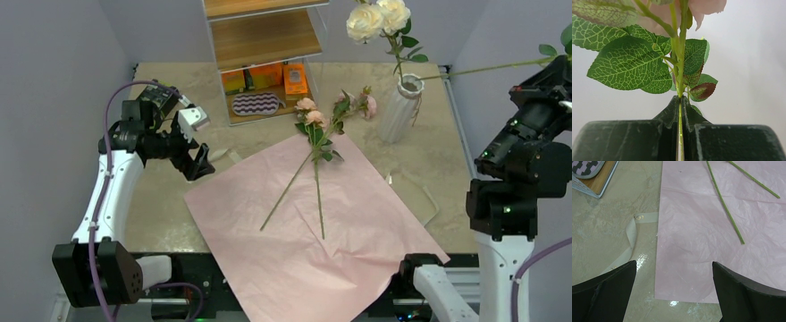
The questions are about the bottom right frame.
forward distance from the gripper tips along the gripper's axis to the cream ribbon at pixel (633, 228) (metres) = 0.143
the cream ribbon at pixel (633, 228) side relative to gripper (left/right) = left
